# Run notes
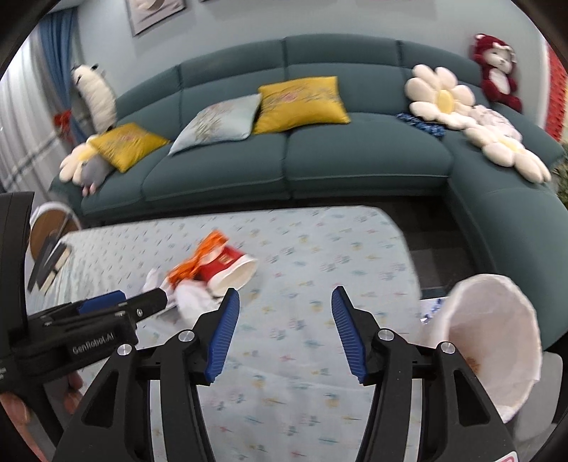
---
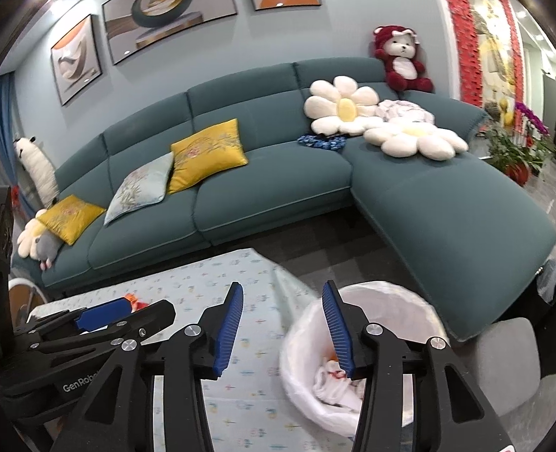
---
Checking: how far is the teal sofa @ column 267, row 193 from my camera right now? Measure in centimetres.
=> 87.7 cm.
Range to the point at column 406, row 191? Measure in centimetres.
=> 62.7 cm.
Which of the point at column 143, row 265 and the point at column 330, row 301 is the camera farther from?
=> The point at column 143, row 265.
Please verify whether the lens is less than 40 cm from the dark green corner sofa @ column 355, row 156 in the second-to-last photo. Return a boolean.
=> False
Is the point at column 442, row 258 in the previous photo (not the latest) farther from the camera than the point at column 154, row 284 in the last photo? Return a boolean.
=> True
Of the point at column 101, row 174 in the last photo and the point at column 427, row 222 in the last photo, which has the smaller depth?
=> The point at column 427, row 222 in the last photo.
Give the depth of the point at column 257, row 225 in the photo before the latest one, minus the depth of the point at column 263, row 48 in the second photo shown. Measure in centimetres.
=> -71.4 cm.
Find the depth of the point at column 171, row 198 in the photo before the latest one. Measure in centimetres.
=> 89.4 cm.
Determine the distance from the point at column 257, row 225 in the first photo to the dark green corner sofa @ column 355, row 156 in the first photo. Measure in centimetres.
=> 49.8 cm.
